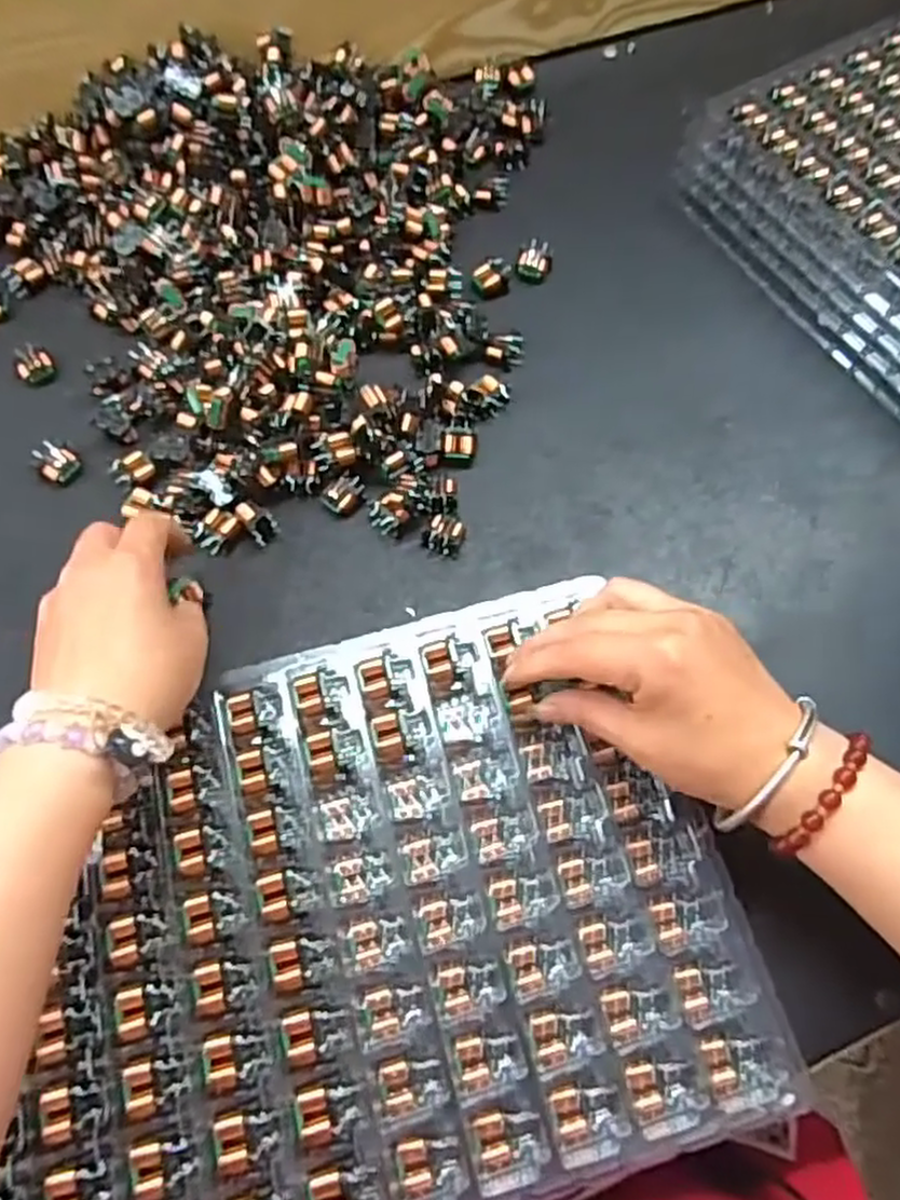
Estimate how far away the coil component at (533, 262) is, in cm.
51.4
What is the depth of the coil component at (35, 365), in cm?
47.8
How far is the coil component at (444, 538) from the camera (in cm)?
43.6
